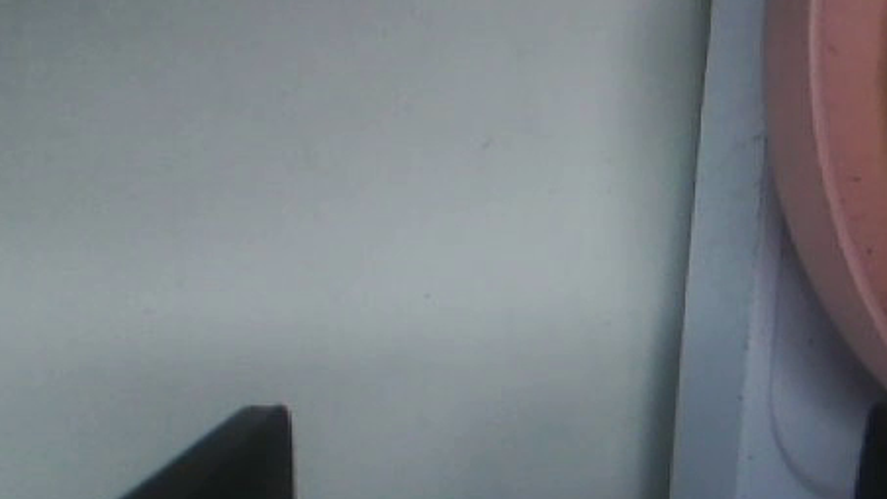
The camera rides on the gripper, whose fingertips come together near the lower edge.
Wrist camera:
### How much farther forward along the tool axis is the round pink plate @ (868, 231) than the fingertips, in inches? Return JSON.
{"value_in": 4.6}

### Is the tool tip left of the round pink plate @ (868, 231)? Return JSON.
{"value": true}

